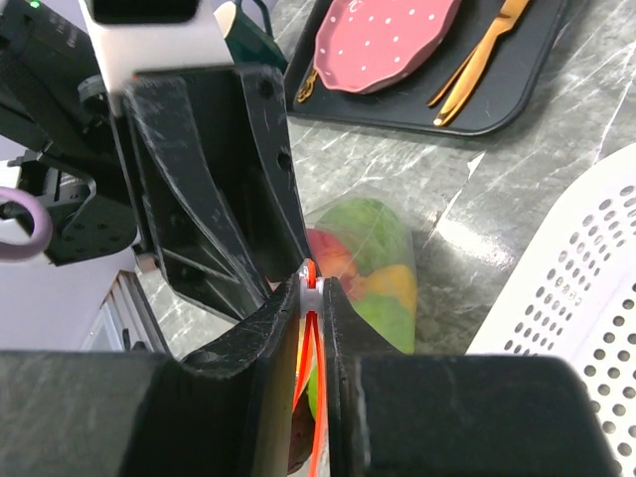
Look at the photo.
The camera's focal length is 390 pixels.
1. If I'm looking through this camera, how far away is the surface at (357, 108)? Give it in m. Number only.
0.457
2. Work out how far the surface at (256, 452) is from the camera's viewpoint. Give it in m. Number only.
0.067
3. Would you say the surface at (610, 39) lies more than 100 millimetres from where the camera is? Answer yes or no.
Yes
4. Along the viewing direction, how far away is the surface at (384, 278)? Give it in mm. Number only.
276
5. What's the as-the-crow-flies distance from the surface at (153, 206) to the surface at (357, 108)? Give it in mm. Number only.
337
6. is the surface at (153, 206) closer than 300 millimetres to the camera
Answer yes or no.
Yes
